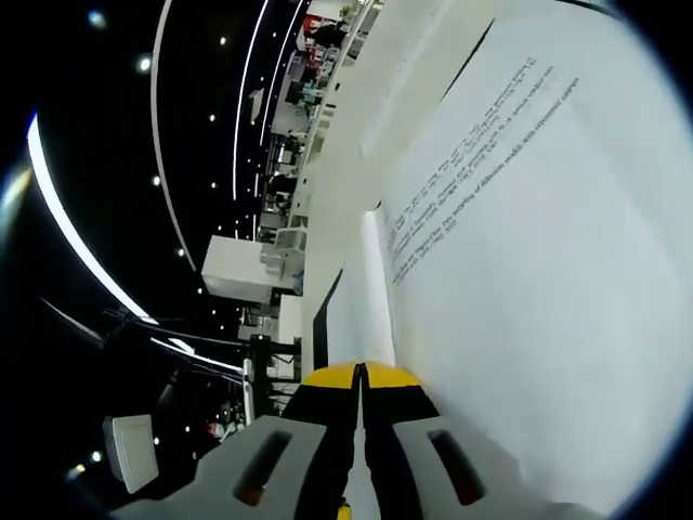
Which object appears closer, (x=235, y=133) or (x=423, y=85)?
(x=423, y=85)

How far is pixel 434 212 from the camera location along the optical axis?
0.095 meters

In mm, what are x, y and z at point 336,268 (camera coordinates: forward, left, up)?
(298, 26, -4)

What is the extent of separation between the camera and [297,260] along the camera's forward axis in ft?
11.892

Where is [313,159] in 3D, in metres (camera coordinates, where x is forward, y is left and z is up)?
(2.408, 0.490, 1.212)

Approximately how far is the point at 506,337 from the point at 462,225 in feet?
0.143

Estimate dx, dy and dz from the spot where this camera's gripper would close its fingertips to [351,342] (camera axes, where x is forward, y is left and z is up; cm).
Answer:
(6.1, 0.8, -0.4)

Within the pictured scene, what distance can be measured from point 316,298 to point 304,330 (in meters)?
0.149

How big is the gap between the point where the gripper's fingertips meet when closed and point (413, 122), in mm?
176

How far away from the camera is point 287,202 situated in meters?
4.578

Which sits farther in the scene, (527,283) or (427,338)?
(427,338)

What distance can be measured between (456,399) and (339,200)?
1.051 feet

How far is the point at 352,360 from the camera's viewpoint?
178 mm

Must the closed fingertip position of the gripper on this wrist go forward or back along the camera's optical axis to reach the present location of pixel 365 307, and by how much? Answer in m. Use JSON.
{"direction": "forward", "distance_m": 0.032}

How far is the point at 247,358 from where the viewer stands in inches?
18.02

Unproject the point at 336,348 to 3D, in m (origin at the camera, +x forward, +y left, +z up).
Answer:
(0.238, 0.022, -0.091)

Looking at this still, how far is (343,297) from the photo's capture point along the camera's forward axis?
23.0cm

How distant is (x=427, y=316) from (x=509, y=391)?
49 mm

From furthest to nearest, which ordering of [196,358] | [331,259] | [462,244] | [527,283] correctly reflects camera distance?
[196,358] → [331,259] → [462,244] → [527,283]

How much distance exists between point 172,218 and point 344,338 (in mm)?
3704

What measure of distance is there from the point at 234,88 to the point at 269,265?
150.86 inches

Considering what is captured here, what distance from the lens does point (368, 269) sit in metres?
0.153

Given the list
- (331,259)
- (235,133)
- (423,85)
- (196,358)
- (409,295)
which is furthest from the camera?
(235,133)

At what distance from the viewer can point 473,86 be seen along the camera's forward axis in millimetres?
72

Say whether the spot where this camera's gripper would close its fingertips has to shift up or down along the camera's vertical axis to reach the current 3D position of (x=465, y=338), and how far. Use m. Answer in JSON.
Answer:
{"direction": "up", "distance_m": 0.037}

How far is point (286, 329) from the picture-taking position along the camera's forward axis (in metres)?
1.828

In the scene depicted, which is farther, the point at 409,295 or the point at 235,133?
the point at 235,133
